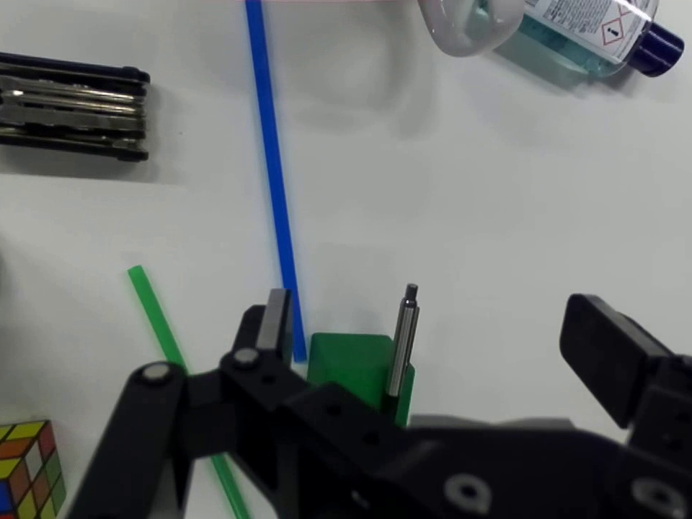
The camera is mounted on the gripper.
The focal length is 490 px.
The spot at pixel <107, 345> has a depth from the camera of 0.28 metres.
The z-distance from the camera to the blue straw seen at <273, 158> is 0.27 metres.
Along the camera's viewing axis, the spot at pixel <419, 393> is 0.33 metres out.
The 3D distance between the multi-tool seen at <46, 107> and the blue straw seen at <273, 158> comes to 0.11 metres.
